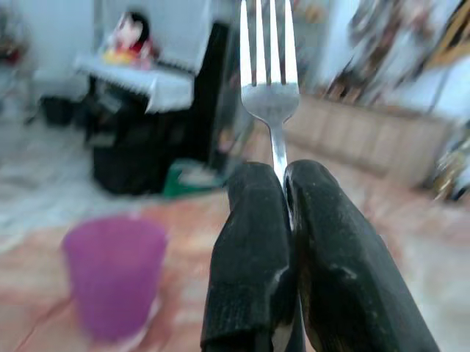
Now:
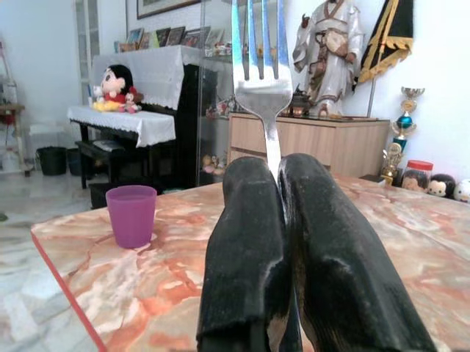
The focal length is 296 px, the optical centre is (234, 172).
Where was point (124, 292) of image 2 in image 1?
out of view
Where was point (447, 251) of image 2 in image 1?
out of view
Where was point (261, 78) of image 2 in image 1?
moved
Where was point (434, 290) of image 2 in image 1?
out of view
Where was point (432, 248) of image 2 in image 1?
out of view
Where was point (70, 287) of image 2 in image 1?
out of view
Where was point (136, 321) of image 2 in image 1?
out of view
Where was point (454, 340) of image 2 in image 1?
out of view
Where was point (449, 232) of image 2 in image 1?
out of view
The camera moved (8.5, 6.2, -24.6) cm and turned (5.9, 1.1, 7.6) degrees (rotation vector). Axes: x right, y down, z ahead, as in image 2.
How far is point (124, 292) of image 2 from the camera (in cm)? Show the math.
Same point in image 1: out of view, so can't triangulate
Depth ≈ 35.7 cm
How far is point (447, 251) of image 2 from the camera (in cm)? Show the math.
Same point in image 1: out of view, so can't triangulate
Depth ≈ 55.3 cm
